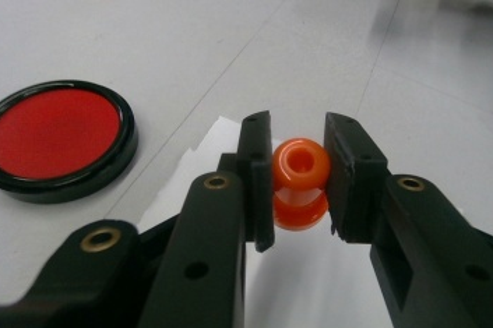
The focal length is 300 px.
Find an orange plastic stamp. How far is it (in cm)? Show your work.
Pixel: (299, 158)
Opposite edges: (301, 138), (301, 229)
Size in pixels = 229 - 138 = 91 px
Physical size: about 3.0 cm
Depth = focal length * physical size / size in pixels = 300 * 3.0 / 91 = 9.9 cm
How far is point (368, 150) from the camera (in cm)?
8.2
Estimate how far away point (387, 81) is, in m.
0.22
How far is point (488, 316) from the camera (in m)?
0.04
